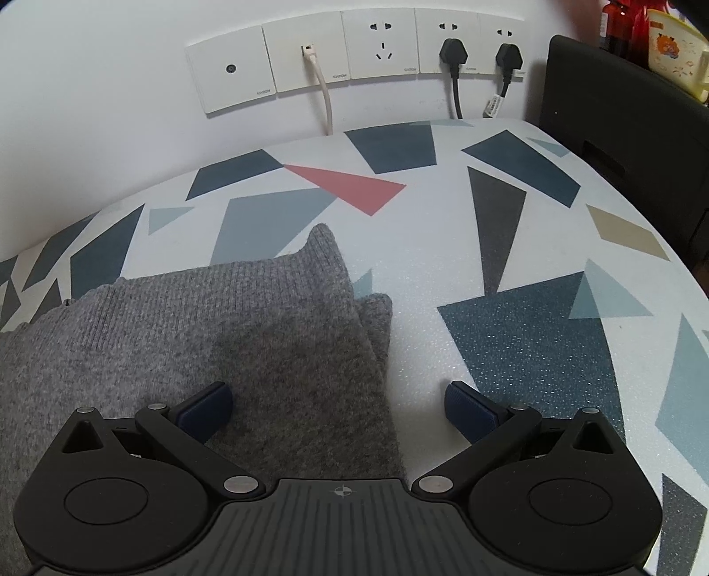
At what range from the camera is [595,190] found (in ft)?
0.820

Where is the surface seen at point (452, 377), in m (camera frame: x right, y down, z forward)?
(0.058, 0.034, 0.161)

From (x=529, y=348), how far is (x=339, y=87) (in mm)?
339

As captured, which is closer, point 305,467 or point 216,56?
point 305,467

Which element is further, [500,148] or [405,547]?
[500,148]

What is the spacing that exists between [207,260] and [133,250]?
102 mm

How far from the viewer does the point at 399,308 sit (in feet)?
0.631

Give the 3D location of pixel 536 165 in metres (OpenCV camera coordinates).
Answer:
(0.205, -0.150, 0.280)

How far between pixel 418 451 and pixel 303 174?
0.262m

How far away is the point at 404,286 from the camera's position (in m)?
0.202

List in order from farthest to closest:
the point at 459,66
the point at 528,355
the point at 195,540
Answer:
1. the point at 459,66
2. the point at 528,355
3. the point at 195,540

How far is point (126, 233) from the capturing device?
0.296 metres

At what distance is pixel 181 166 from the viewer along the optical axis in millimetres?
360

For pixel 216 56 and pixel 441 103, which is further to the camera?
pixel 441 103

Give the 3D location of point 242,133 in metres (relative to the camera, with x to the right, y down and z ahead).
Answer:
(-0.114, -0.211, 0.348)

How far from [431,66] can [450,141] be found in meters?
0.111

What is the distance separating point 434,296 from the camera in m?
0.194

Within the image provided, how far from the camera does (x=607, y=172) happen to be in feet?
0.883

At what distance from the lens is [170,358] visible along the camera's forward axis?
0.585ft

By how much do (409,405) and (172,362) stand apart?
13.2cm

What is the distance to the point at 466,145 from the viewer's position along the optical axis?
31.3cm

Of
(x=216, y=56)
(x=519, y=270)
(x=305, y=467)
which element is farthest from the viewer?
(x=216, y=56)

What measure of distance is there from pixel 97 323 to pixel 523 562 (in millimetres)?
267
